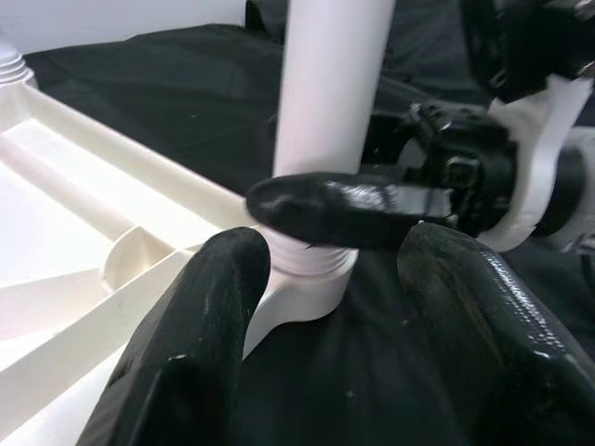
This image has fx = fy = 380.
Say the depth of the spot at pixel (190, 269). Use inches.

2.9 in.

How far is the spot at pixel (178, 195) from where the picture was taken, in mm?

242 mm.

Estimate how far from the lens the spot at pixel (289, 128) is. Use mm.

146 mm.

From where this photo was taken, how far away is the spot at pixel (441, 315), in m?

0.077 m.

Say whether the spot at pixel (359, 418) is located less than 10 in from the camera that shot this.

Yes.

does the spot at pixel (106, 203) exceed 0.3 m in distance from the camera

No.

